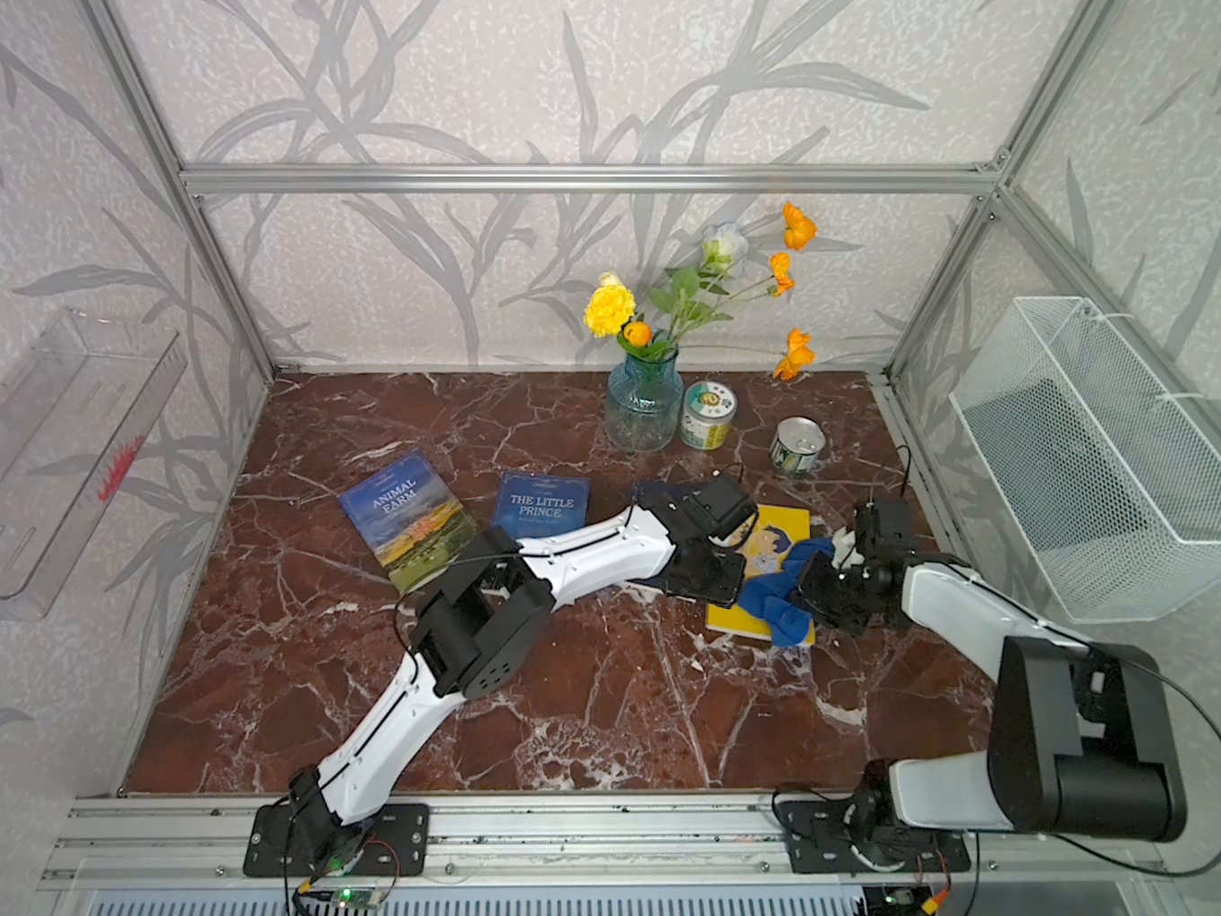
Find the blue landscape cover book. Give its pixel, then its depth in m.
(405, 517), 1.019 m
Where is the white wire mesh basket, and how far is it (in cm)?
(1034, 398), 94.6 cm
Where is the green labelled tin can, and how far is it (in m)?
(709, 406), 1.066 m
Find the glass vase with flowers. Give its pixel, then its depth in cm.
(645, 397), 103.4 cm
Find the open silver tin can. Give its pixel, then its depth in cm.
(800, 441), 105.8 cm
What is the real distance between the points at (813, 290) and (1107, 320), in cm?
44.8
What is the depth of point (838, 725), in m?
0.836
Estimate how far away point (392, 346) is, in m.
1.238
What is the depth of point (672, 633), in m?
0.912
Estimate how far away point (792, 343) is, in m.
0.914
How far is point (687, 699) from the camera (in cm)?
85.9
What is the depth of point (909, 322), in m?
1.188
